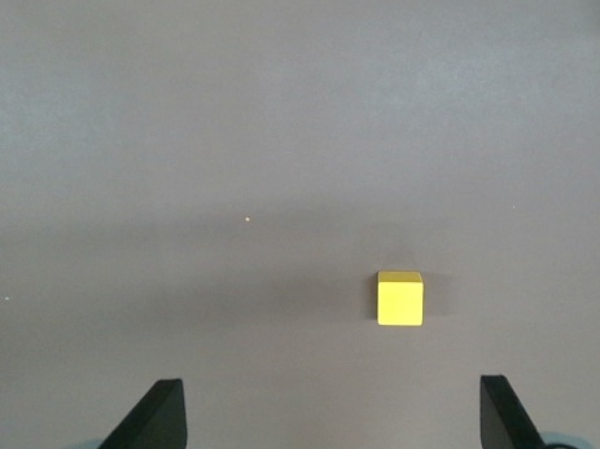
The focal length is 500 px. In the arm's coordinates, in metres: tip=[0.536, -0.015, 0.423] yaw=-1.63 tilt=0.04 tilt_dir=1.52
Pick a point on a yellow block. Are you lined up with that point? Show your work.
Yellow block: at (398, 286)
Spot straight below the gripper: (366, 213)
Offset right in the image: about 0.034 m
Offset up in the image: about -0.073 m
Image right, in the arm's axes = (cos(yaw), sin(yaw)) = (cos(-1.63), sin(-1.63)) = (-0.059, -0.998)
Image up, in the arm's axes = (-sin(yaw), cos(yaw)) = (0.998, -0.059)
Move = offset right * image right + offset up * image up = 0.034 * (-0.059, -0.998) + (-0.073) * (0.998, -0.059) = (-0.075, -0.030) m
Target = tip + move = (0.536, -0.015) + (-0.075, -0.030) = (0.461, -0.045) m
Distance to move = sqrt((-0.075)^2 + (-0.030)^2) = 0.081 m
Lined up (within 0.02 m)? 0.081 >= 0.02, so no
